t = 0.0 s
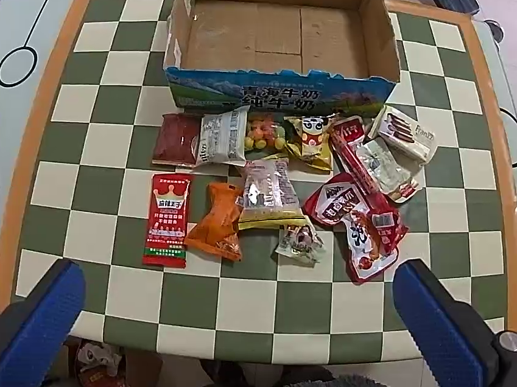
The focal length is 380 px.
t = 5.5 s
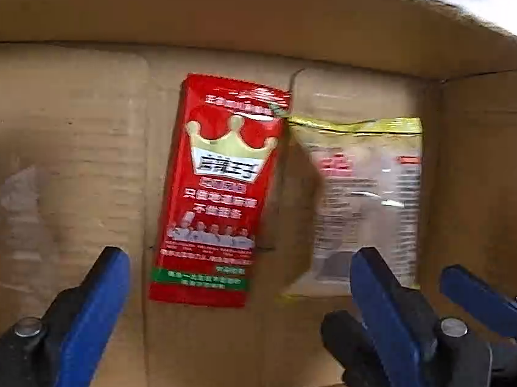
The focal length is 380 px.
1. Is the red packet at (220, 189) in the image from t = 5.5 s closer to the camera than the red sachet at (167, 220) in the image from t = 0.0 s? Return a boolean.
true
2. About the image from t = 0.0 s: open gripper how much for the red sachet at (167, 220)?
5.7 cm
